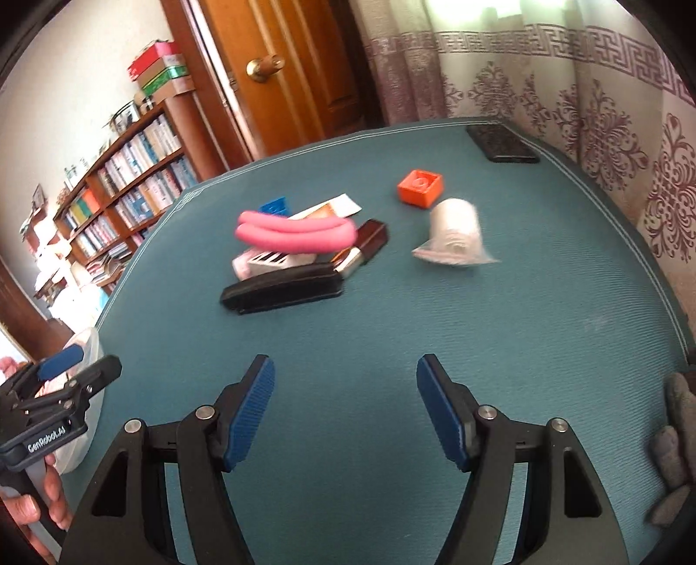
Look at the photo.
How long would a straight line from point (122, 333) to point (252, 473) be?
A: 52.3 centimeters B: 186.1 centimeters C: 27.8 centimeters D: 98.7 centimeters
C: 27.8 centimeters
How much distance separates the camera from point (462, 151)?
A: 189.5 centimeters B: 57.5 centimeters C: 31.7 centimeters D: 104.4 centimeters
C: 31.7 centimeters
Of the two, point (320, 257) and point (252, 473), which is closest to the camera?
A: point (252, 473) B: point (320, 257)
A: point (252, 473)
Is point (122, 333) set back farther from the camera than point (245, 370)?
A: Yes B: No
A: Yes
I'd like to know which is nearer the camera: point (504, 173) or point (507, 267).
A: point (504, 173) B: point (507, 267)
B: point (507, 267)
